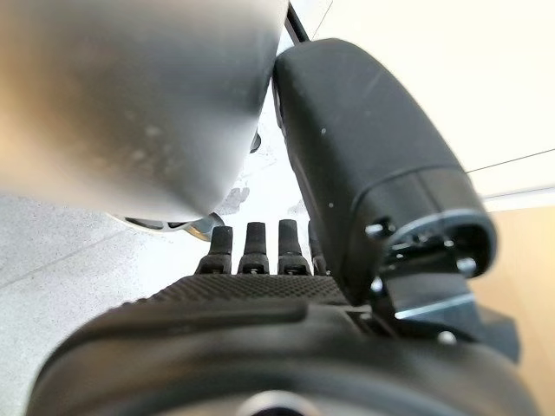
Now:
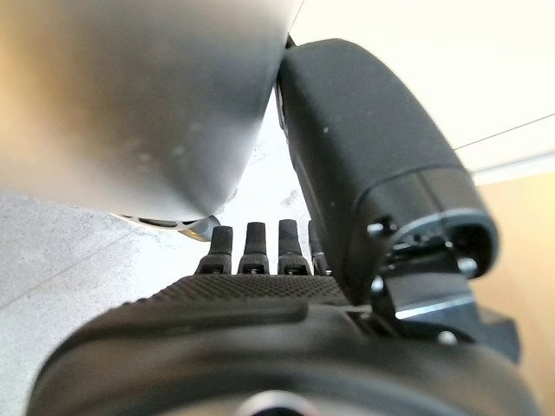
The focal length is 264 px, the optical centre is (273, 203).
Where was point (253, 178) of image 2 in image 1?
[262, 182]
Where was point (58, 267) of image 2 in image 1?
[64, 251]
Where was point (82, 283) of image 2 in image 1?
[85, 270]
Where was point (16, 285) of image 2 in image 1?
[21, 265]
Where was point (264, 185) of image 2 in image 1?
[271, 190]
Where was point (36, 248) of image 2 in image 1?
[45, 231]
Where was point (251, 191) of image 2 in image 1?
[258, 195]
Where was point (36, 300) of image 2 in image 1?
[39, 281]
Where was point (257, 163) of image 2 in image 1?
[267, 168]
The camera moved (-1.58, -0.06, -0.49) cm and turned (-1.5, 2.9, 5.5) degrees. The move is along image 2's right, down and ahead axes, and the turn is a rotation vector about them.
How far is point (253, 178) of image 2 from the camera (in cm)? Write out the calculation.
Match in image 1: (262, 182)
Lens distortion: small
Corrected for the turn = (262, 182) rotated by (1.5, -2.9, -5.5) degrees = (246, 177)
Shift in x = 246 - 253 = -7 px, too small to triangulate
Depth by eye: about 58.4 cm
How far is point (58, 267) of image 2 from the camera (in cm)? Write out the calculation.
Match in image 1: (64, 251)
Lens distortion: small
Corrected for the turn = (64, 251) rotated by (1.5, -2.9, -5.5) degrees = (48, 267)
Shift in x = 48 - 58 = -10 px
Pixels from centre = 48 - 273 = -225 px
Depth = (focal length * move right - pixels from centre * move ahead) / shift = (264 * (-1.58) - (-225) * (-0.49)) / (-10) = (-417.12 - 110.25) / (-10) = -527.37 / (-10) = 52.7 cm
